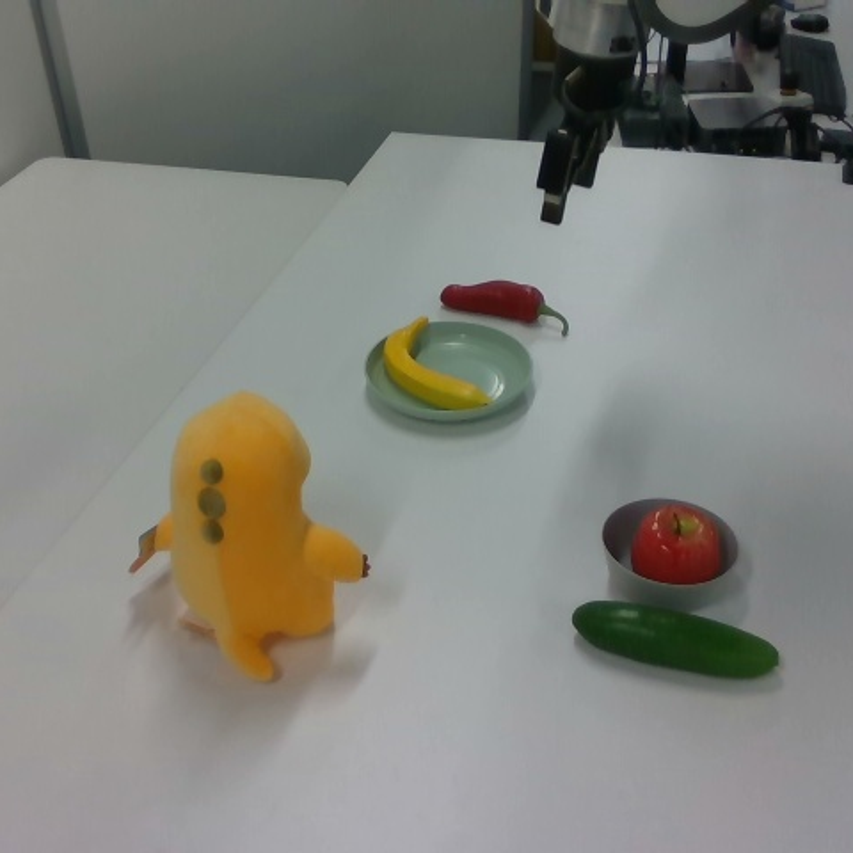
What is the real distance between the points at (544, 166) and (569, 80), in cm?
8.1
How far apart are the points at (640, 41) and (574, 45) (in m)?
0.060
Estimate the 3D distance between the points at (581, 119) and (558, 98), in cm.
3.1
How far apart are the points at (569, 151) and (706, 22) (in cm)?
19.5
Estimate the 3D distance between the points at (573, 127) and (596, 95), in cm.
3.9
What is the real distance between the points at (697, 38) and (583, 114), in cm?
16.8
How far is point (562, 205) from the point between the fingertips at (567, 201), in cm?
5.5
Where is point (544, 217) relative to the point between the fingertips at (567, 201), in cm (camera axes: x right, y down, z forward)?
-3.2, 2.4, -3.9
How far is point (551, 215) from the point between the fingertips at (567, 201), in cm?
5.8
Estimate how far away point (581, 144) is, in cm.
106.4
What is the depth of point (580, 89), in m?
1.023
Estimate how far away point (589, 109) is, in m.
1.032
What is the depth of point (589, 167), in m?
1.151
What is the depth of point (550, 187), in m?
1.056
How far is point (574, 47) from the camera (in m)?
0.998
